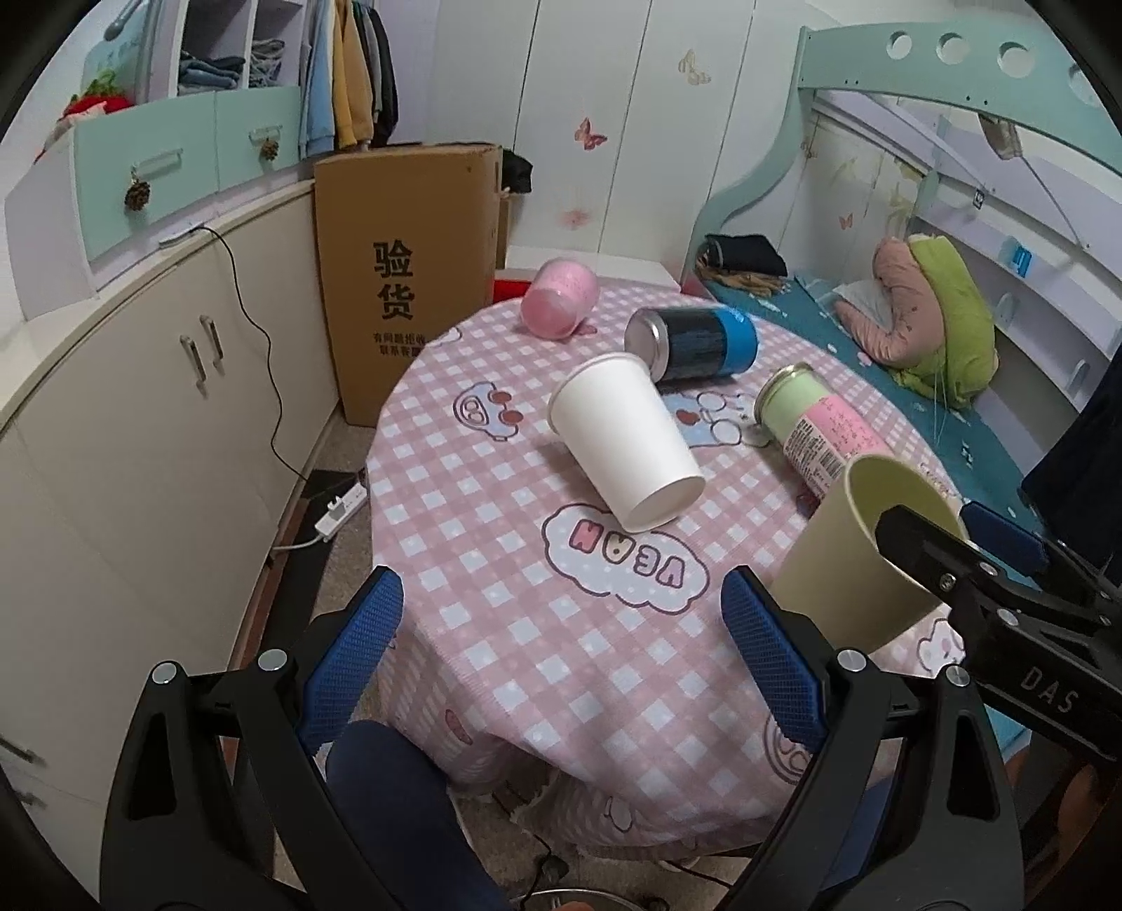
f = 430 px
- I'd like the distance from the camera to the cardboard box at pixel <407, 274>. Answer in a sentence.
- The camera is separated from the cardboard box at pixel <407, 274> by 96.7cm.
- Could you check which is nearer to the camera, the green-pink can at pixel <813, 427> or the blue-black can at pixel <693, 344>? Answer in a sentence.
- For the green-pink can at pixel <813, 427> versus the blue-black can at pixel <693, 344>, closer to the camera is the green-pink can.
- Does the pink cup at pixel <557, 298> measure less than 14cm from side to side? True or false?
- True.
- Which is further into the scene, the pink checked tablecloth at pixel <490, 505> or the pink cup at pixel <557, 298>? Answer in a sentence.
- Out of the pink checked tablecloth at pixel <490, 505> and the pink cup at pixel <557, 298>, the one further from the camera is the pink cup.
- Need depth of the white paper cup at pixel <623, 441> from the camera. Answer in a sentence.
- In this image, the depth of the white paper cup at pixel <623, 441> is roughly 22.9cm.
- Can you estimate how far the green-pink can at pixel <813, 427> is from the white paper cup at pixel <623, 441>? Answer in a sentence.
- Taking depth into account, the white paper cup at pixel <623, 441> and the green-pink can at pixel <813, 427> are 15.4cm apart.
